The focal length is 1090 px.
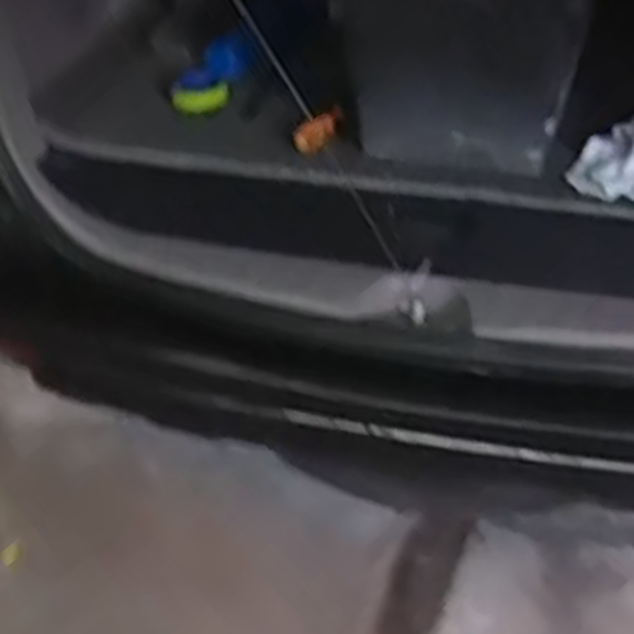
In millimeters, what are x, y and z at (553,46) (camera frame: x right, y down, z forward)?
(288, -329, 1353)

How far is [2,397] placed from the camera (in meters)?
2.38

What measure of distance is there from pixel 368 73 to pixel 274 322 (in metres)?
0.34

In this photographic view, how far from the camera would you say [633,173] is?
1363 mm

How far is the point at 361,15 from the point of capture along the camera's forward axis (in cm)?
132.0

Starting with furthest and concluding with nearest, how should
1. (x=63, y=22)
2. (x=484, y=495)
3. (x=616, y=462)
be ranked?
(x=63, y=22), (x=484, y=495), (x=616, y=462)

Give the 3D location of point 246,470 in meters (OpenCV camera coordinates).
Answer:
(-0.124, 0.271, 1.912)

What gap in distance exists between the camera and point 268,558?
1808mm

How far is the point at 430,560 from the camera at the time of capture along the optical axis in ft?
6.01

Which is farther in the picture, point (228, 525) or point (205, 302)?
point (228, 525)

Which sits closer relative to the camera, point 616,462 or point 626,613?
point 616,462

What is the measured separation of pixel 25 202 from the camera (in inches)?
58.82

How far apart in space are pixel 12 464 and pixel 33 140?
3.398 ft

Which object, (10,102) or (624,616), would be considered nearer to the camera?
(10,102)

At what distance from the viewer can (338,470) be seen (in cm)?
150.4

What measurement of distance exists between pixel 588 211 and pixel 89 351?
2.300 ft

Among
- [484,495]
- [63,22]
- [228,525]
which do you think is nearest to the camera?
[484,495]

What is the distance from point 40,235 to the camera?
4.948 feet

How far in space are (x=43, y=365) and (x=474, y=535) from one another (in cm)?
83.3

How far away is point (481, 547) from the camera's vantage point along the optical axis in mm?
1921

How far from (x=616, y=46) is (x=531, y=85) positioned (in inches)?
5.61

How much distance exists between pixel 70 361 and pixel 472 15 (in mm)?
716

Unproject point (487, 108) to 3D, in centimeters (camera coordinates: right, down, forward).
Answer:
(20.8, -25.5, 135.3)
